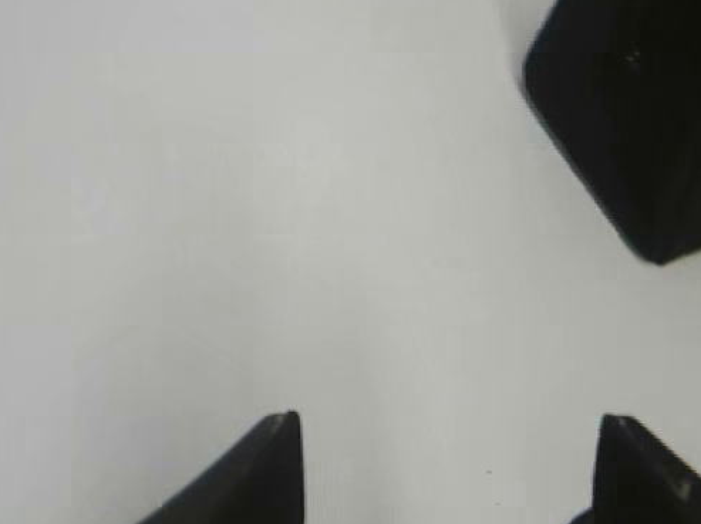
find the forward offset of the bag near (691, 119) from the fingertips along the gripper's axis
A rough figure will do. 22 cm forward.
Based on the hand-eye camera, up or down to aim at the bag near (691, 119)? Nudge it up.
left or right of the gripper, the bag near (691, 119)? Right.
